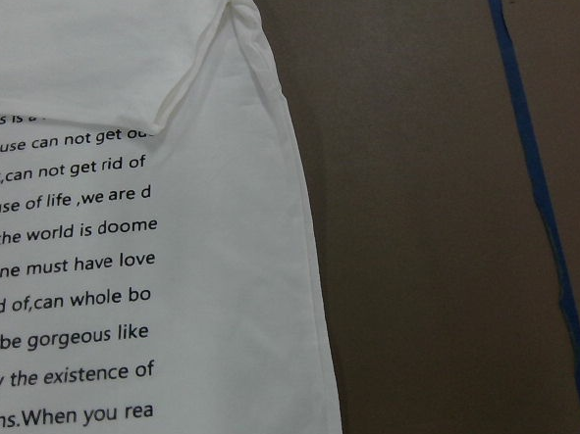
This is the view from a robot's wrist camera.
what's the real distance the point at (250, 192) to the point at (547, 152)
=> Estimated: 19.5cm.
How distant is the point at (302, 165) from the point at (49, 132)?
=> Roughly 18.0cm.
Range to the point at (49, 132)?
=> 32.1cm or so.
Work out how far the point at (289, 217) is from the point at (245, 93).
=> About 9.6cm.
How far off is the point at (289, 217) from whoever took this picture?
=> About 29.1cm.
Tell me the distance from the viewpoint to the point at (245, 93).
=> The camera is 32.0cm from the point at (245, 93).
